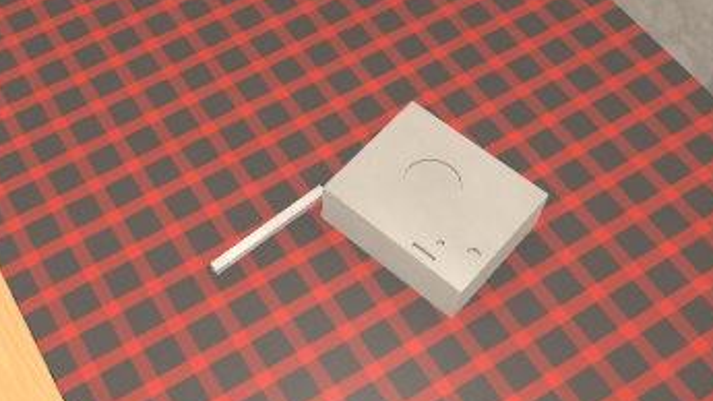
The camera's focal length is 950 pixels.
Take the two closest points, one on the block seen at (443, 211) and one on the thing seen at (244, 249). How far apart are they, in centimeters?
1.1
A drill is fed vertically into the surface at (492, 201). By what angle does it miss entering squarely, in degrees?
0
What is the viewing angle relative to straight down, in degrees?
30
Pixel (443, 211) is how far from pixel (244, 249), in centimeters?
16.7
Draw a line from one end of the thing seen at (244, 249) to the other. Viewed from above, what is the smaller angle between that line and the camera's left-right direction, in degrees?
42
